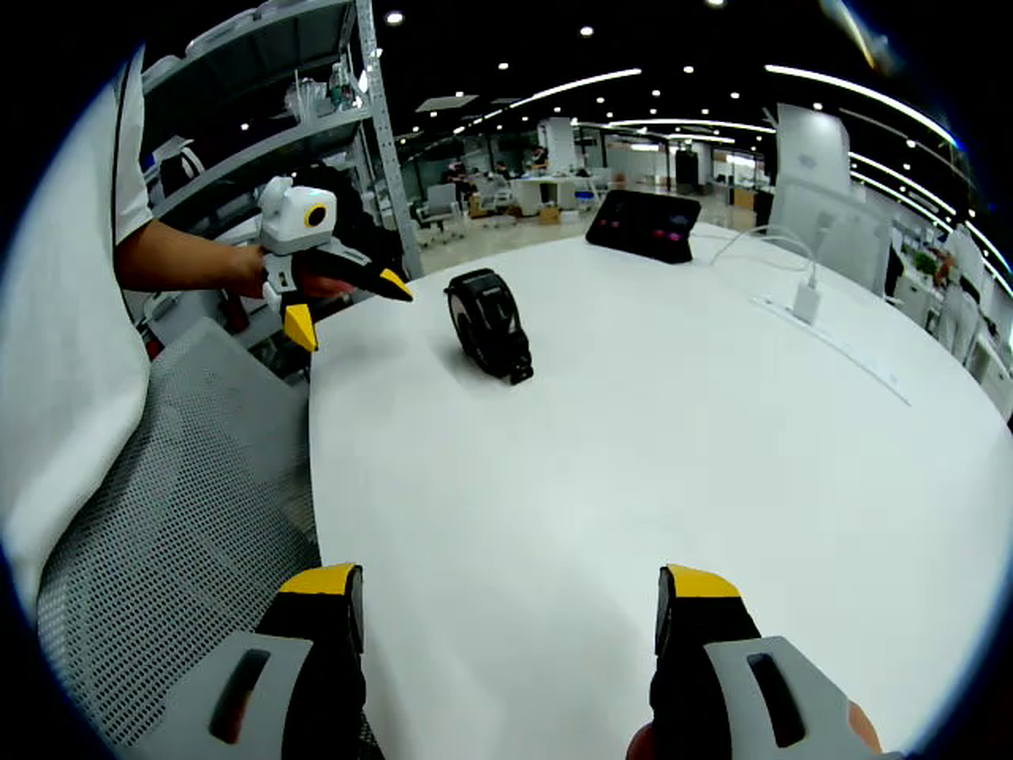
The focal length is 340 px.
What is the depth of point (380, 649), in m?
0.128
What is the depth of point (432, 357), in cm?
35.7
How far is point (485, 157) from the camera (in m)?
4.643
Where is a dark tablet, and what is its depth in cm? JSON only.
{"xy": [641, 219], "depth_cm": 54.7}
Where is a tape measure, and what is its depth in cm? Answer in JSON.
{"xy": [486, 317], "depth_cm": 27.5}
